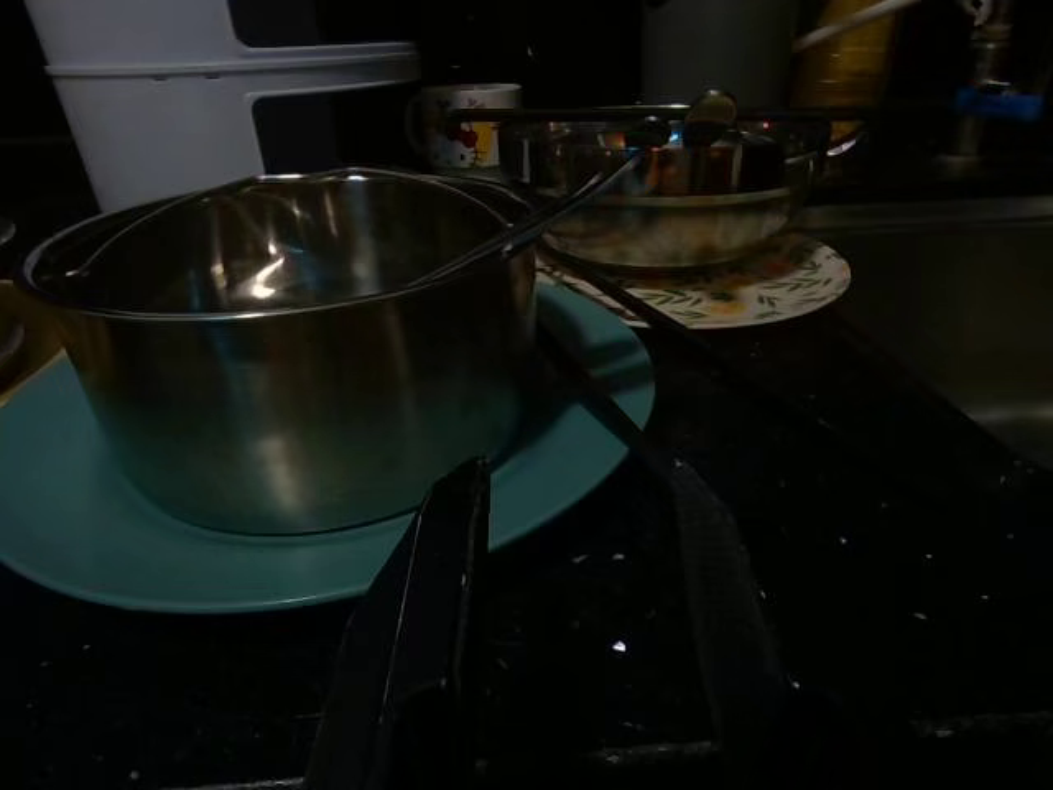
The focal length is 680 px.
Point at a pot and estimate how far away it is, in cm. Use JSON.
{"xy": [280, 390], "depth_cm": 15.9}
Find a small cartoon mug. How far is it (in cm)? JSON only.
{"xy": [463, 147], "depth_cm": 53.6}
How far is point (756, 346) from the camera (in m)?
0.287
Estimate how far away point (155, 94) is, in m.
0.378
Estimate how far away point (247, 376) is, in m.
0.157
